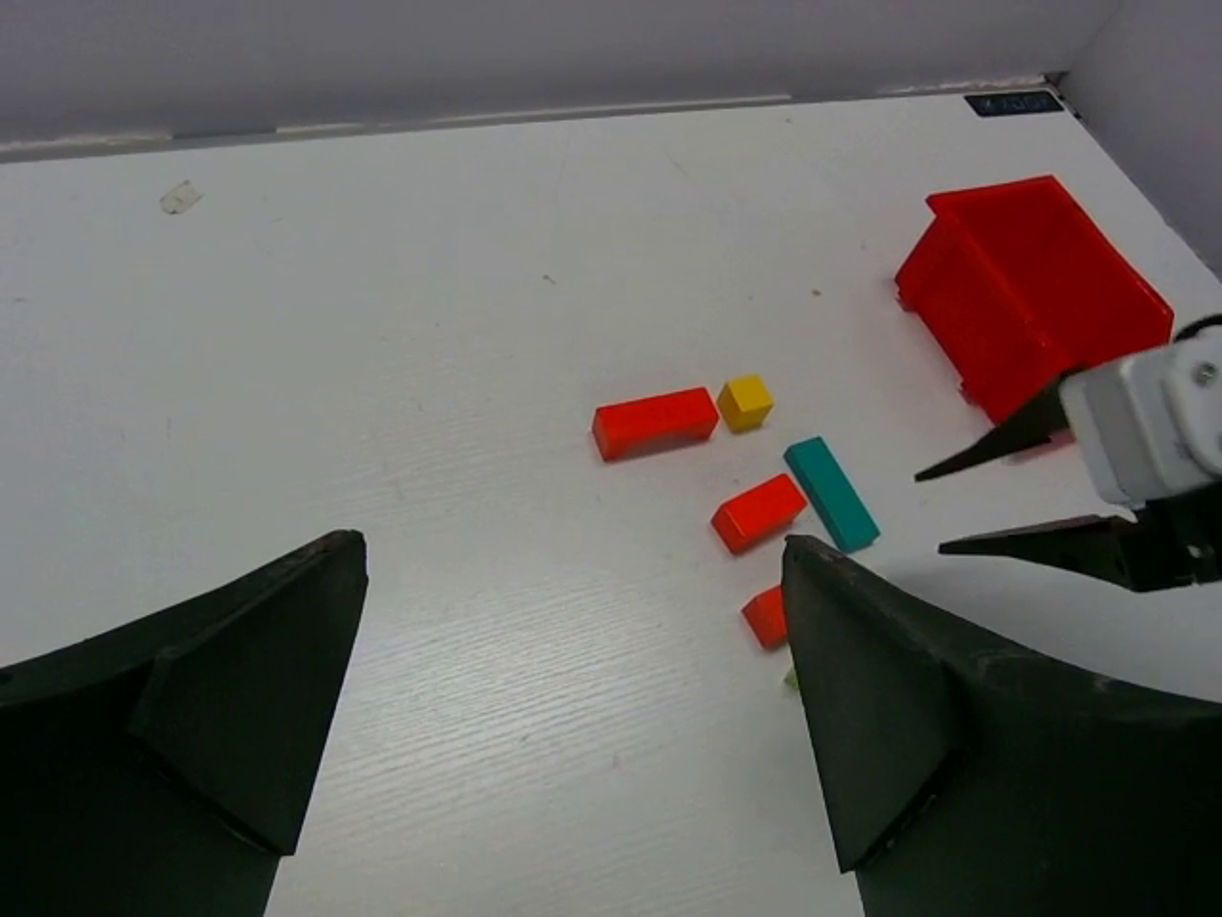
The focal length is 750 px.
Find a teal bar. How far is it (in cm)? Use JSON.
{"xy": [812, 463], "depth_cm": 48.2}
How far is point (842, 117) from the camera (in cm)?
68.8
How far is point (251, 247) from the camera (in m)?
0.513
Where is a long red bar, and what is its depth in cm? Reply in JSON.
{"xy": [673, 419], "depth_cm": 46.7}
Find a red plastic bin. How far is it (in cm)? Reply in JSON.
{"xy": [1079, 306], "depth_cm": 55.6}
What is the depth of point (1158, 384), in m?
0.211
